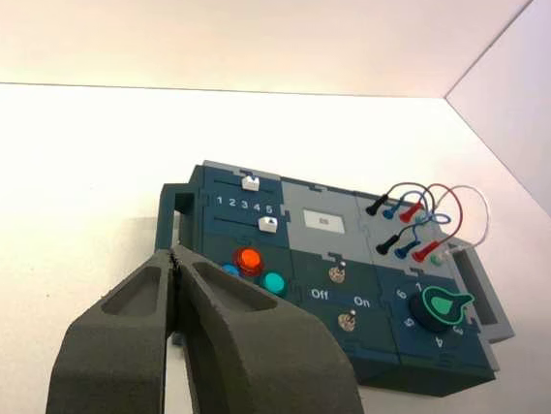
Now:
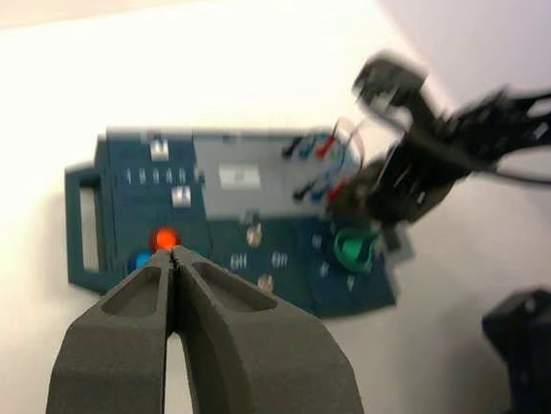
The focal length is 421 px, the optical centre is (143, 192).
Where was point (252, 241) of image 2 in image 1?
[334, 279]
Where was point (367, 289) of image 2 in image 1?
[459, 351]
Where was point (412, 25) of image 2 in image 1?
[495, 135]
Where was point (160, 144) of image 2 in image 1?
[251, 177]
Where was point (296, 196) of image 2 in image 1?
[380, 249]
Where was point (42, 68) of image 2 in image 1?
[146, 116]
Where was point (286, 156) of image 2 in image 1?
[370, 212]
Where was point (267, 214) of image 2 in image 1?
[350, 260]
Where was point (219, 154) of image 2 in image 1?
[305, 197]
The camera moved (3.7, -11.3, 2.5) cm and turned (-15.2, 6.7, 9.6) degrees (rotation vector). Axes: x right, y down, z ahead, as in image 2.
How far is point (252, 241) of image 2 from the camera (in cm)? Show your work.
Same point in image 1: (334, 279)
Lens distortion: small
With the camera's turn undone = (334, 279) rotated by (15.2, -6.7, -9.6) degrees = (278, 138)
Parallax in y = 138 - 241 = -103 px
Pixels from centre = 138 - 192 = -54 px
Depth = (focal length × move down - pixels from centre × move ahead) / parallax = (421 × (-11.3) - (-54) × 2.5) / (-103) = (-4757.3 - (-135)) / (-103) = -4622.3 / (-103) = 44.9 cm
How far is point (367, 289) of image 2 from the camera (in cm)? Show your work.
Same point in image 1: (459, 351)
Lens distortion: small
With the camera's turn undone = (459, 351) rotated by (15.2, -6.7, -9.6) degrees = (387, 182)
Parallax in y = 182 - 289 = -107 px
Pixels from centre = 182 - 192 = -10 px
Depth = (focal length × move down - pixels from centre × move ahead) / parallax = (421 × (-11.3) - (-10) × 2.5) / (-107) = (-4757.3 - (-25)) / (-107) = -4732.3 / (-107) = 44.2 cm
